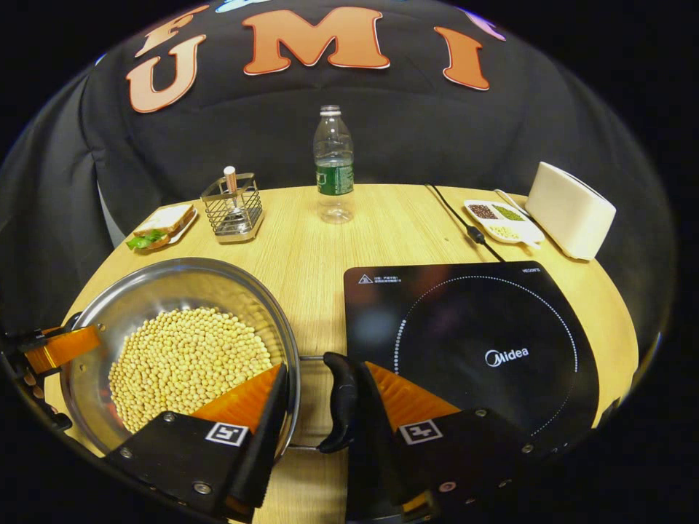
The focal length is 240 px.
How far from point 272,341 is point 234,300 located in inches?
2.38

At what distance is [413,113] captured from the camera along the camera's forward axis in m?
0.455

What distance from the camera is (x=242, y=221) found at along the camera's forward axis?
13.54 inches

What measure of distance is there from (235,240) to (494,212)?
504 millimetres

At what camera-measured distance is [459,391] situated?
0.423 ft

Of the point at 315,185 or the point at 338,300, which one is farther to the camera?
the point at 315,185

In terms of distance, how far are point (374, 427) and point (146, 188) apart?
0.840 metres

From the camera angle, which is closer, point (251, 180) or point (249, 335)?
point (249, 335)

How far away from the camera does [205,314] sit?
204 mm

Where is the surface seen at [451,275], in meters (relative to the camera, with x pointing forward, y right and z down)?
(0.226, 0.106, 0.015)

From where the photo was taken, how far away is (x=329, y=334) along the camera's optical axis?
0.742ft

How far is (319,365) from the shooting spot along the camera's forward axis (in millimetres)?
197

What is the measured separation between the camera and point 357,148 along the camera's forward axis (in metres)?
0.526

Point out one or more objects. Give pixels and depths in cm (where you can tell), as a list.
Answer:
- white rounded box [571,211]
- green label [333,174]: 33.0 cm

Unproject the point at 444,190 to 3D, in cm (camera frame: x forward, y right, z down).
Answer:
(53.6, 24.6, -20.5)

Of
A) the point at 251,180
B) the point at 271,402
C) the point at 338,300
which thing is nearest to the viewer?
the point at 271,402

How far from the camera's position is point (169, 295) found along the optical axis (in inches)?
7.81

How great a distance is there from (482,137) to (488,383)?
0.676 m
